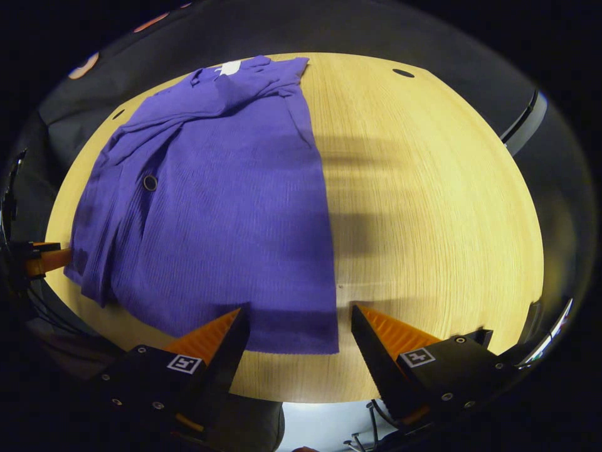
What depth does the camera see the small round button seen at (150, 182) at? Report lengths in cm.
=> 16.3 centimetres.
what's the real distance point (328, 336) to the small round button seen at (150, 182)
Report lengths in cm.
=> 23.4 centimetres.
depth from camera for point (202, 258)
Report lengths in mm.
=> 149 millimetres.
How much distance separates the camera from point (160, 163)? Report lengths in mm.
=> 181 millimetres.
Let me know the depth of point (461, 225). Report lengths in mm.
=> 153 millimetres.
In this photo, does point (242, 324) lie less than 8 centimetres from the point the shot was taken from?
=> No.
